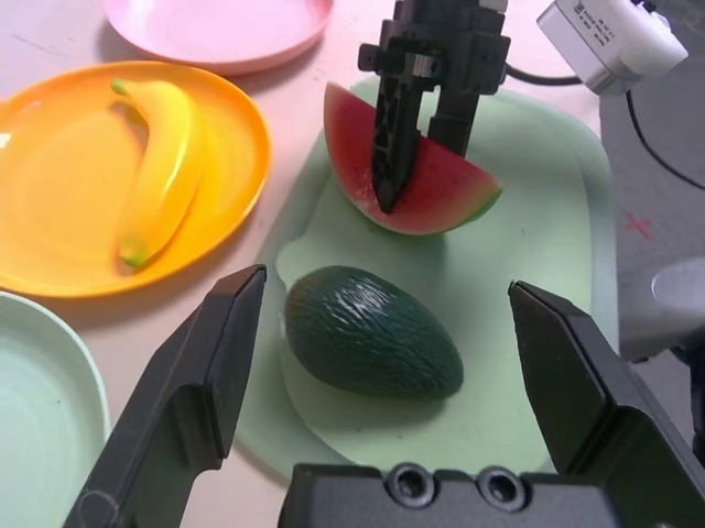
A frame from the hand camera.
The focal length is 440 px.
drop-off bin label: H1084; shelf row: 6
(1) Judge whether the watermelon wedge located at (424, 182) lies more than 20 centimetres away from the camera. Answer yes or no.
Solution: Yes.
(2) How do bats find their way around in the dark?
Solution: Many bats make high-pitched calls and listen for the echoes.
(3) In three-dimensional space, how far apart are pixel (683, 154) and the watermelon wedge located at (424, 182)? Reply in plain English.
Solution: In the real scene, pixel (683, 154) and the watermelon wedge located at (424, 182) are separated by 160.9 centimetres, point to point.
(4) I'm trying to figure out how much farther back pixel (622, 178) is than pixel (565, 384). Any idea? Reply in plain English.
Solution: From the camera, pixel (622, 178) is more distant than pixel (565, 384) by 128.0 centimetres.
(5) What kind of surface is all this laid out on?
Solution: The plates and tray are on a pale pinkish tabletop.
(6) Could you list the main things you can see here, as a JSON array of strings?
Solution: ["banana", "orange plate", "pink plate", "pale green dish", "pale green tray", "watermelon slice", "dark green avocado-like item", "black robot grippers", "white device with a cable"]
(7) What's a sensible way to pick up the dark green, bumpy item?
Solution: Grip gently around its middle
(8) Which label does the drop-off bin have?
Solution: The drop-off bin is labelled H1084.
